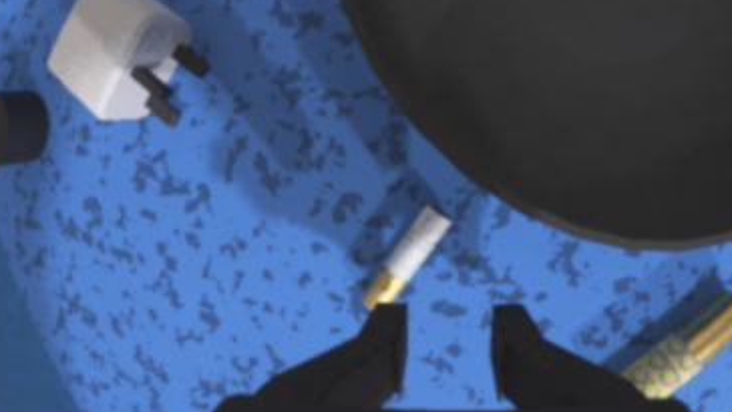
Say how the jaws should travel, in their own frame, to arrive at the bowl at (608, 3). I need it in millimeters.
The bowl is 59mm to the right, 108mm up and 33mm forward.
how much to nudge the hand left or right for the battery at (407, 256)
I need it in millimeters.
Estimate: 15mm to the left.
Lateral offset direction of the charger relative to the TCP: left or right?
My answer: left.
